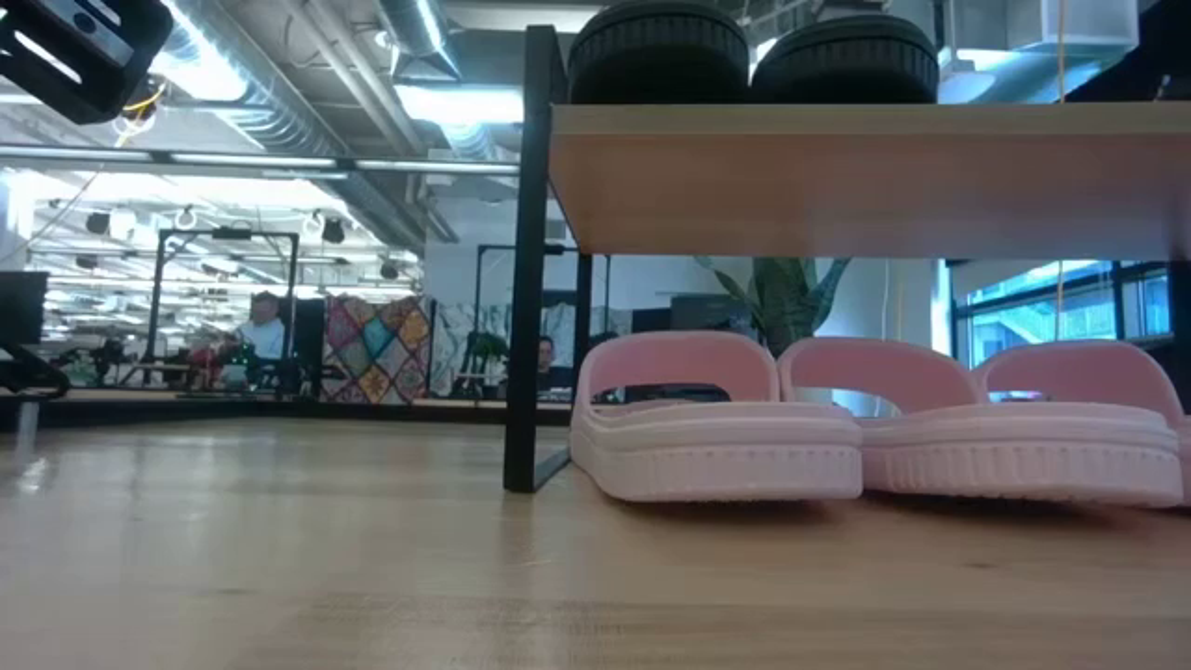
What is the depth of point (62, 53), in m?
0.210
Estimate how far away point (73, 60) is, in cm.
21.3
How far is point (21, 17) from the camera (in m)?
0.200
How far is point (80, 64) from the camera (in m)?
0.215
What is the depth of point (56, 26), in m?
0.207
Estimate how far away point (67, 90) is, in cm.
19.7
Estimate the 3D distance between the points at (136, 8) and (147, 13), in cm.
1.0
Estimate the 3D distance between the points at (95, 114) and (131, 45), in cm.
2.9
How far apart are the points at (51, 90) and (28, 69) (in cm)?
0.8
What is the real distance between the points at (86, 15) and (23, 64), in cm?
3.2
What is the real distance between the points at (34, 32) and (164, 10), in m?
0.040
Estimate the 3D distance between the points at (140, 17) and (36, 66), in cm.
5.2
